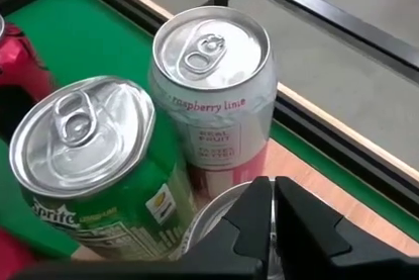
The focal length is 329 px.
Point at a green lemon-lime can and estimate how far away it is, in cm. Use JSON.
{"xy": [99, 169], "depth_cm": 11.7}
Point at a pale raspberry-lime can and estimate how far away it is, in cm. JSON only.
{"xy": [215, 99], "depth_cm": 14.2}
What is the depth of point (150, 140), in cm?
12.7
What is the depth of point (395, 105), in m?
1.40
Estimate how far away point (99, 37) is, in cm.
38.8
